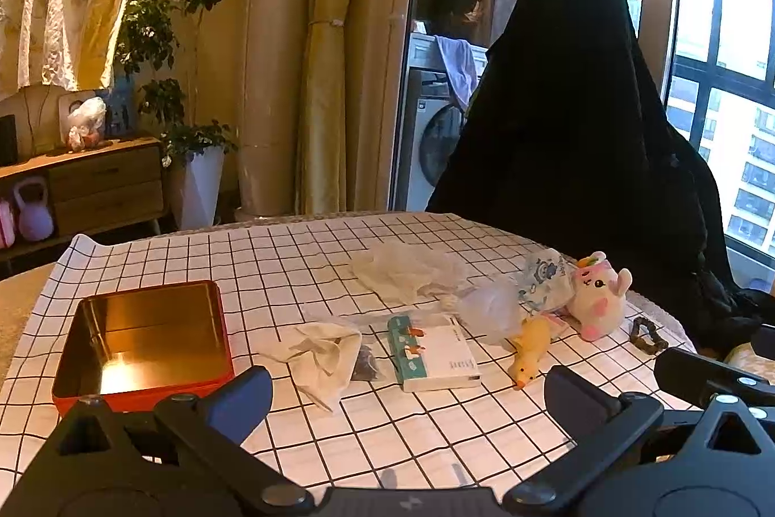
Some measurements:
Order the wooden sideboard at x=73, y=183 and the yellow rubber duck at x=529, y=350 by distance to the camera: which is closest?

The yellow rubber duck

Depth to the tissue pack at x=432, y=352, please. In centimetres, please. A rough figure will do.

47 centimetres

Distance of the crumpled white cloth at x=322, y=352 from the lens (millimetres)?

445 millimetres

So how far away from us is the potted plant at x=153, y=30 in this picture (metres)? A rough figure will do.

1.33 metres

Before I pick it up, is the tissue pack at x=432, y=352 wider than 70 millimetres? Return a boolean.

True

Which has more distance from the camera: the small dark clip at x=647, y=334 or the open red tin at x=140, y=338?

The small dark clip

